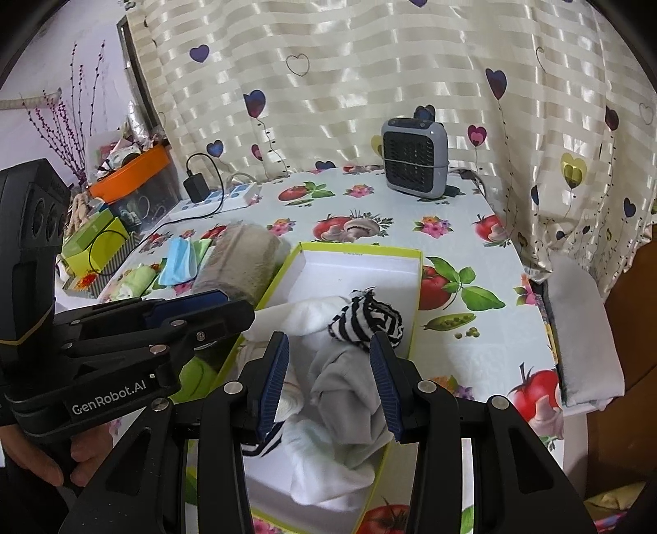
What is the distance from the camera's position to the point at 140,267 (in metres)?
0.389

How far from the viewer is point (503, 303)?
222mm

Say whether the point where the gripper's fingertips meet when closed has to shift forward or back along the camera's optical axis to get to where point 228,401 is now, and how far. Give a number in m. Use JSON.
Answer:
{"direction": "back", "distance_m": 0.058}

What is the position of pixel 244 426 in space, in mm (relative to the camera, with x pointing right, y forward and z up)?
(-25, 65, -47)

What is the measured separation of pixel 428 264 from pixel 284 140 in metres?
0.432

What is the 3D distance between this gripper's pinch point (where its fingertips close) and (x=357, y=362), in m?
0.038

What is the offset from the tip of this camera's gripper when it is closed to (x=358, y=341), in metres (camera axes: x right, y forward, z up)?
(0.020, 0.039, -0.009)

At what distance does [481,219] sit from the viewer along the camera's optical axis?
33.0 centimetres

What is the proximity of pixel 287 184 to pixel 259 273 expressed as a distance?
349 mm

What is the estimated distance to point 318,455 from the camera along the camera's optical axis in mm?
123

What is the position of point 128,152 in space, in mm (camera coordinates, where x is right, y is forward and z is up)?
(-559, 482, 348)

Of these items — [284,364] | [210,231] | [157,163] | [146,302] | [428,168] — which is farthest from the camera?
[157,163]

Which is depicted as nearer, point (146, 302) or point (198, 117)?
point (146, 302)

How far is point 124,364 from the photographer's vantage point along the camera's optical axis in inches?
2.41

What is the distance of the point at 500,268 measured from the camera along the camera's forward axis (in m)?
0.253

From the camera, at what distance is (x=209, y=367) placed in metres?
0.206

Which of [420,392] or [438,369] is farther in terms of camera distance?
[438,369]

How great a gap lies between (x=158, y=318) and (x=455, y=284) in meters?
0.280

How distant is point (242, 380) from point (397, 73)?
539 mm

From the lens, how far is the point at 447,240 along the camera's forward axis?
1.031ft

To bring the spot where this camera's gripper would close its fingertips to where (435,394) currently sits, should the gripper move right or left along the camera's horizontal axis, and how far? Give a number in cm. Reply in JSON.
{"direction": "right", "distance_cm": 3.5}

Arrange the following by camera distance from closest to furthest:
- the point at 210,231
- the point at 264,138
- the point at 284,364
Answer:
the point at 284,364
the point at 210,231
the point at 264,138

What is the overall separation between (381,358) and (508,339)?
7.18 inches

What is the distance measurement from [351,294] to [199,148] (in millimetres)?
583

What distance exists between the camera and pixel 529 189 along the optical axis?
1.112ft

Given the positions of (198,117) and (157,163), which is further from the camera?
(157,163)

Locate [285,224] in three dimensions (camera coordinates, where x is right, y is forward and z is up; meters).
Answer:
(-0.071, 0.422, 0.088)
